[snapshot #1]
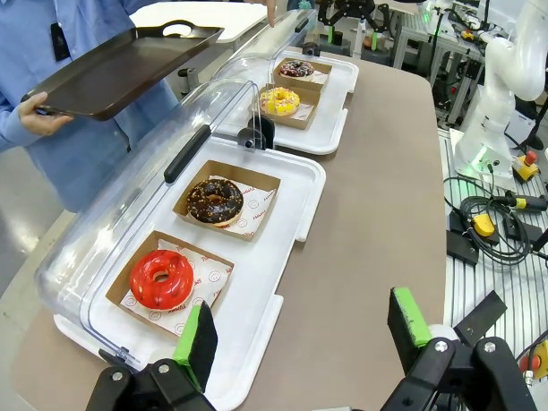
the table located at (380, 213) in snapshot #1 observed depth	56.0 cm
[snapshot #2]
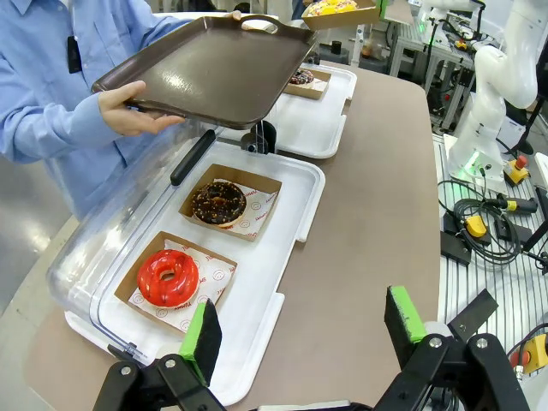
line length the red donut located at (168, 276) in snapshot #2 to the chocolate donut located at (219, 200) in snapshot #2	16.0 cm
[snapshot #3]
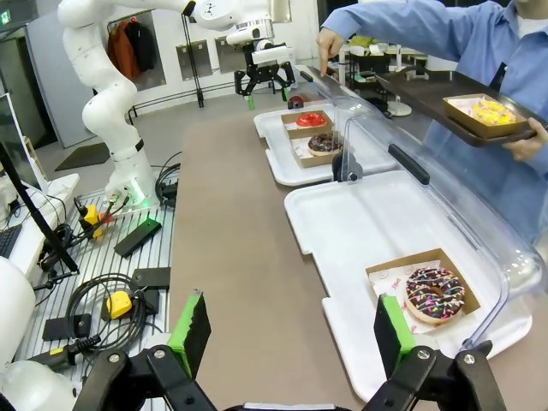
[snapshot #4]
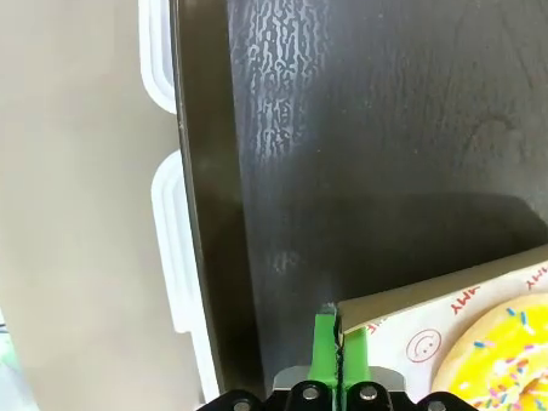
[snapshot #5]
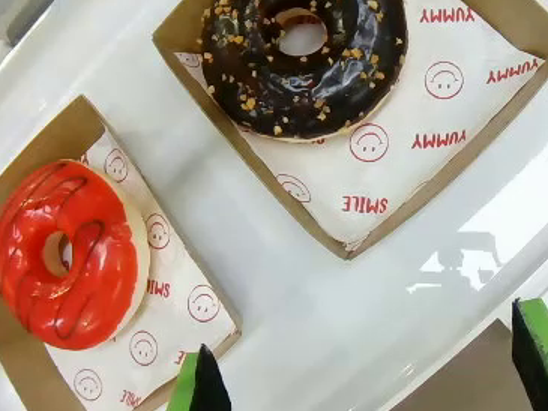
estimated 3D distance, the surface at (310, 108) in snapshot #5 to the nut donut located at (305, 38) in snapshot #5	3.8 cm
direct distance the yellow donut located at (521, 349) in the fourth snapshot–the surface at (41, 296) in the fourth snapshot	47.4 cm
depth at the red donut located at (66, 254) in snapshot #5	25.9 cm
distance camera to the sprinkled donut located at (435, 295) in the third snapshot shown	39.0 cm
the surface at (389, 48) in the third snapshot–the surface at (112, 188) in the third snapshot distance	318.2 cm
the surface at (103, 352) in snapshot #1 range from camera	33.2 cm
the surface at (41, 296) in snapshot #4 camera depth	44.7 cm
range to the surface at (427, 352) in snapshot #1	8.9 cm
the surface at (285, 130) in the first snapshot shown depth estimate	69.2 cm
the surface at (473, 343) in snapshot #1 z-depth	52.1 cm
